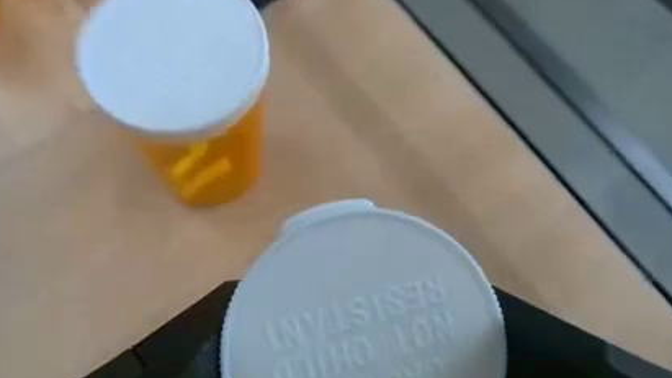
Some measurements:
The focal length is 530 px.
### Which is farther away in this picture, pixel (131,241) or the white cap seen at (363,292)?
pixel (131,241)

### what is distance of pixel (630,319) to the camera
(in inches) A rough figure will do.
7 in

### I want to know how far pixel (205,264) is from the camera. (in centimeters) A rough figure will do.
17 cm

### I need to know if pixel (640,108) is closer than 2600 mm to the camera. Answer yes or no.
yes

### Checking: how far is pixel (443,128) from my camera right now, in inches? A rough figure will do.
8 in

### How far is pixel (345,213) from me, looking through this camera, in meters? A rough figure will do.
0.08 m

